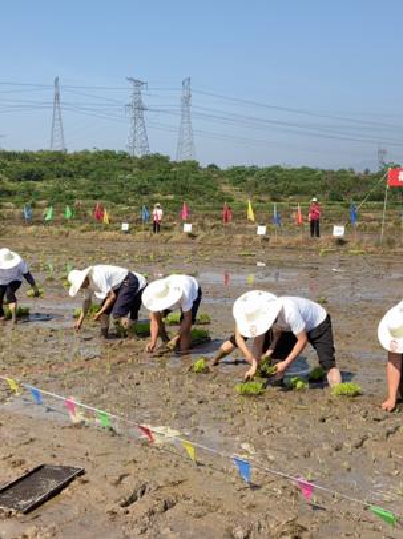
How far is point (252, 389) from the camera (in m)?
8.016
